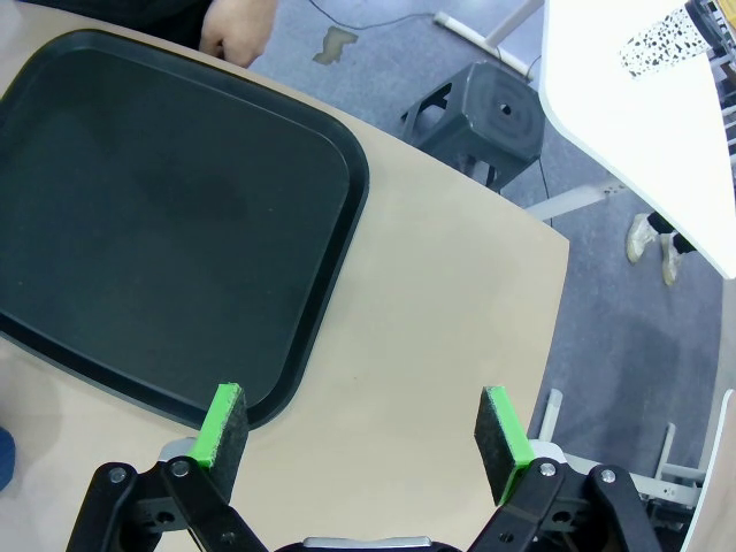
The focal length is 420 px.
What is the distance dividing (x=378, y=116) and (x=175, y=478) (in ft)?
4.28

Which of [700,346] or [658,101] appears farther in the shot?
[700,346]

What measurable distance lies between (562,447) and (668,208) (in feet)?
3.87

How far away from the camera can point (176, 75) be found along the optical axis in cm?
30.1

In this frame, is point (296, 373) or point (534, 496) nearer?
point (534, 496)

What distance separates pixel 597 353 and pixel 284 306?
155.8 centimetres

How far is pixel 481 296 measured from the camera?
1.242ft

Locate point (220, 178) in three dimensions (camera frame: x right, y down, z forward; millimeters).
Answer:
(-117, -83, 308)

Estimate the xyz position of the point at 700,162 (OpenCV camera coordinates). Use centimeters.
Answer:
(63.0, -23.0, 58.6)

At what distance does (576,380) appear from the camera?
4.730 feet

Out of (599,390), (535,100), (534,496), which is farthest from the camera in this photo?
(599,390)

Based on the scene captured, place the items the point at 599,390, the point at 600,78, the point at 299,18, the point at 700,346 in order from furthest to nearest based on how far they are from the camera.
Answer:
the point at 700,346, the point at 599,390, the point at 299,18, the point at 600,78

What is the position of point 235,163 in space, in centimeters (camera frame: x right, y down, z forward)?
(-10.7, -9.6, 31.3)

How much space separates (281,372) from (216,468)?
0.21m

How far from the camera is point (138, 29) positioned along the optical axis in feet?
1.04

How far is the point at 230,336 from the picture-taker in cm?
29.9

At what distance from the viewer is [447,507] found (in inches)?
13.63

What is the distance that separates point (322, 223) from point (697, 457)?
8.748ft

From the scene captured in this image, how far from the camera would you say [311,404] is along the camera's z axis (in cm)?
31.8

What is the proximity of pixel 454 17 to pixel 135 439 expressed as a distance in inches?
68.26

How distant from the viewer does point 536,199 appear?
1.41 metres

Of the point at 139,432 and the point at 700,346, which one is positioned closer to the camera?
the point at 139,432

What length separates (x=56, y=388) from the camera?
0.825 feet
